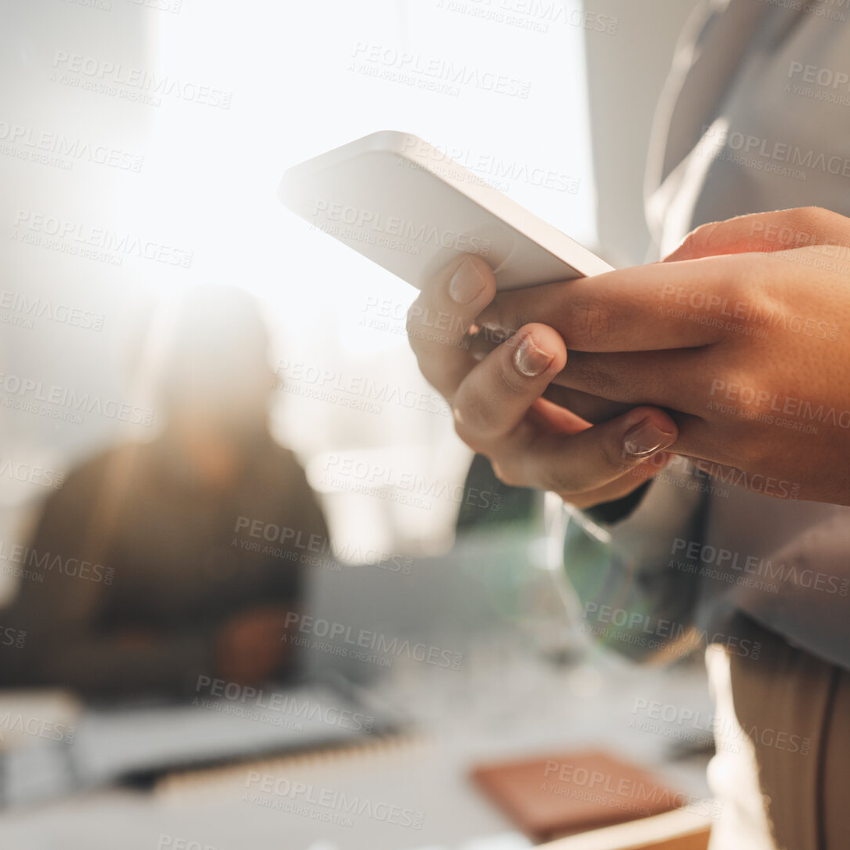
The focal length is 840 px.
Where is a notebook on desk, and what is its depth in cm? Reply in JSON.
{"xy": [219, 733], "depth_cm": 70.5}
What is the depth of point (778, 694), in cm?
36.6
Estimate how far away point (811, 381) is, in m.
0.279
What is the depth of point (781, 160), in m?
0.367
